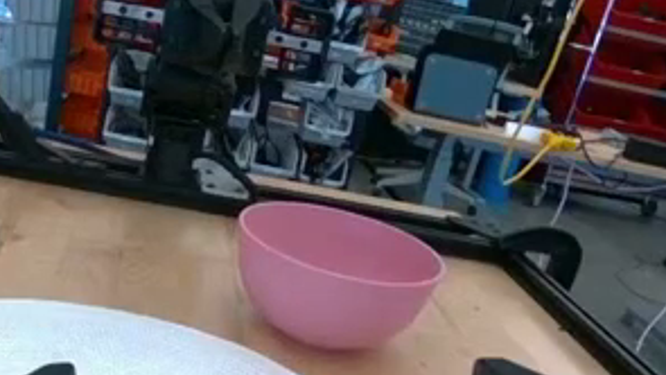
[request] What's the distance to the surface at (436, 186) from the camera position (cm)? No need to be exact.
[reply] ~288 cm.
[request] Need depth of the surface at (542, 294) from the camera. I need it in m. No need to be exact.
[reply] ~0.74 m.
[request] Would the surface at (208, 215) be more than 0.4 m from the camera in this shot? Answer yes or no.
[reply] Yes.
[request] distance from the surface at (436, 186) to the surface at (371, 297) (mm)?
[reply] ~2439 mm.
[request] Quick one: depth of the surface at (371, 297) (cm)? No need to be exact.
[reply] ~47 cm.
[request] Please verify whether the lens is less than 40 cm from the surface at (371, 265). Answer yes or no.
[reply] No.
